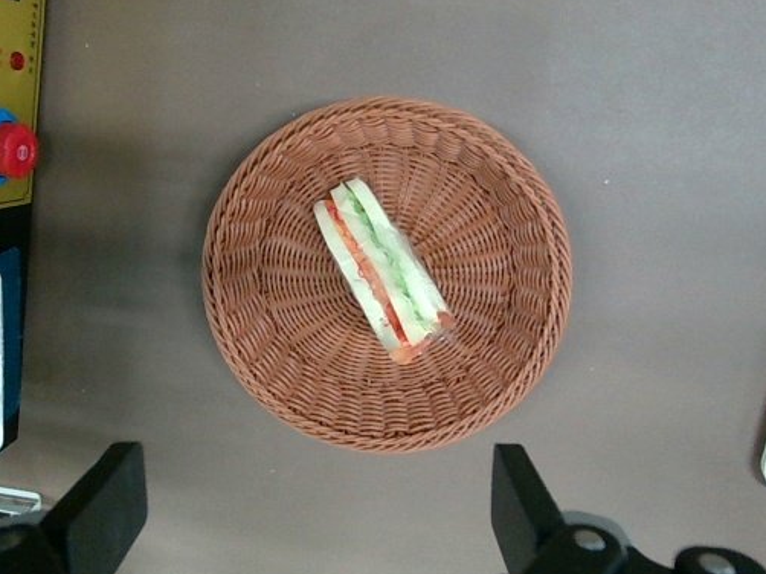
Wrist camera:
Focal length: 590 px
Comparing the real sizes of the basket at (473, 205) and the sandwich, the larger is the basket.
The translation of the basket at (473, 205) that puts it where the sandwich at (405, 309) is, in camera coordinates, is 0.062m to the left, 0.079m down and 0.086m back.
